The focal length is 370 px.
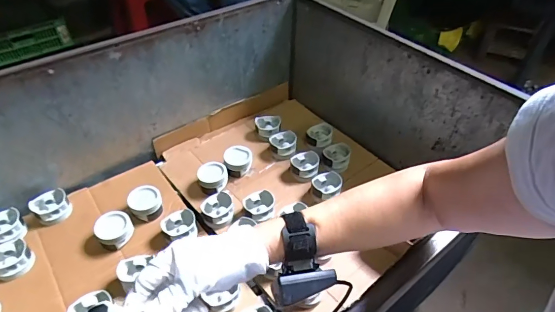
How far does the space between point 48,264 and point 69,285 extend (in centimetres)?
7.2

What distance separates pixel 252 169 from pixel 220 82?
0.274m

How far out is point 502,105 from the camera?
72.9 cm

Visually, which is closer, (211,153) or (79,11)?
(211,153)

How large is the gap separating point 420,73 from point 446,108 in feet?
0.324

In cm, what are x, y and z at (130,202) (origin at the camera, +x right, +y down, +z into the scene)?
(-34.3, 11.0, 86.8)

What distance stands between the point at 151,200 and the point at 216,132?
0.326 metres

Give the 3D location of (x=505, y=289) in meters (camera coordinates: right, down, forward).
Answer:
(0.654, 0.384, 1.064)

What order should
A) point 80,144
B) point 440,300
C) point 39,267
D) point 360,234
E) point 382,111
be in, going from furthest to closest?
point 440,300
point 382,111
point 80,144
point 39,267
point 360,234

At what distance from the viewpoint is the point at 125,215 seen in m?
0.838

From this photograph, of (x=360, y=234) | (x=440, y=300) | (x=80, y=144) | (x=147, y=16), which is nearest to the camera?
(x=360, y=234)

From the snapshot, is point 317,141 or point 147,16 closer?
point 317,141

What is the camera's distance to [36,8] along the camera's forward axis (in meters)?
1.639

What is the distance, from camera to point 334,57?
3.352 ft

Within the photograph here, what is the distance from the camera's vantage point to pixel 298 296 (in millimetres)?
396

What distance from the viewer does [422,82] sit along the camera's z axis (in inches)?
33.21

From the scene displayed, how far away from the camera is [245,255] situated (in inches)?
15.31

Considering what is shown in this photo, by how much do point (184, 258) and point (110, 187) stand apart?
0.669 metres

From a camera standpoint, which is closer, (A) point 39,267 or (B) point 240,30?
(A) point 39,267

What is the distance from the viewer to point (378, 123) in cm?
101.2

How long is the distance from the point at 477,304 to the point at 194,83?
1019 millimetres

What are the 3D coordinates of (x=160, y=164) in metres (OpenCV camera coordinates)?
(-0.324, 0.023, 1.027)

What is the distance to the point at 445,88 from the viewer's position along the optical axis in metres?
0.809
